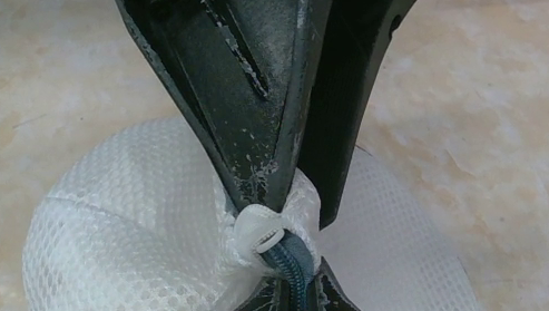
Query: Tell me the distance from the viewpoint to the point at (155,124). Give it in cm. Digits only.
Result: 20.9
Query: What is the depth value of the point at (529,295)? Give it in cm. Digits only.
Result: 25.4
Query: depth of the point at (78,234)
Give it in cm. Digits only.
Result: 17.1
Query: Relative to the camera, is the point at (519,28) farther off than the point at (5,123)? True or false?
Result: true
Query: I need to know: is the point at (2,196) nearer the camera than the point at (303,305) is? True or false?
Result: false
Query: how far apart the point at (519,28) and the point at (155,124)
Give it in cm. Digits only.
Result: 32.8
